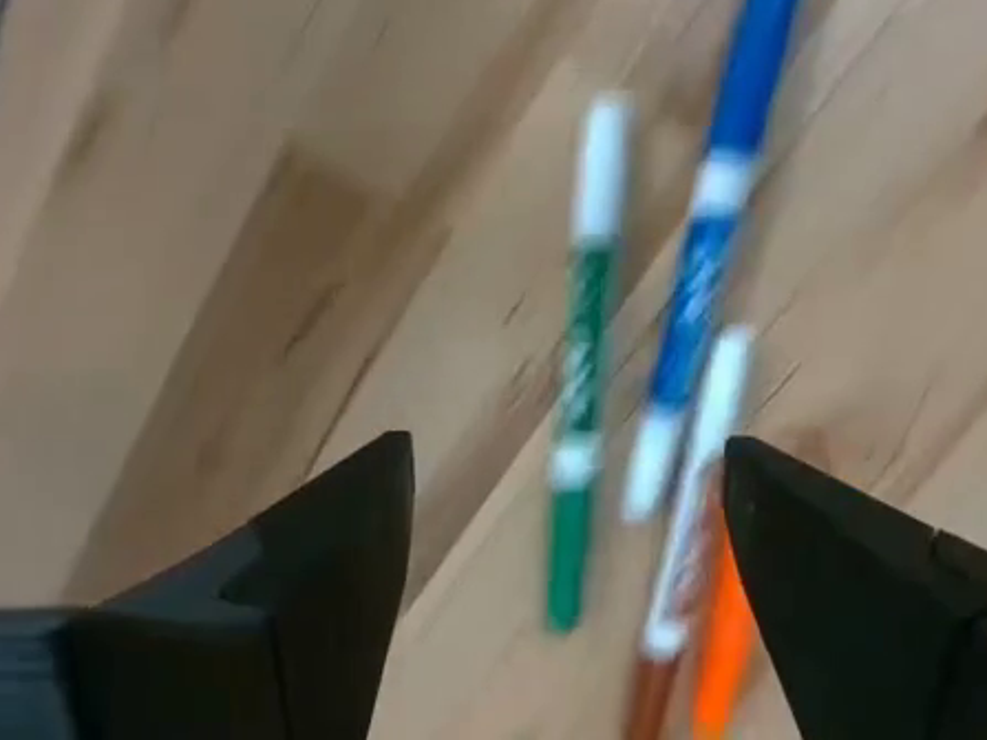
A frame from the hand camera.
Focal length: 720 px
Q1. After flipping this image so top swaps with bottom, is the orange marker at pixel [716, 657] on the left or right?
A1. right

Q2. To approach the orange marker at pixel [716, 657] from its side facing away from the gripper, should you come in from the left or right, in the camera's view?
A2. right

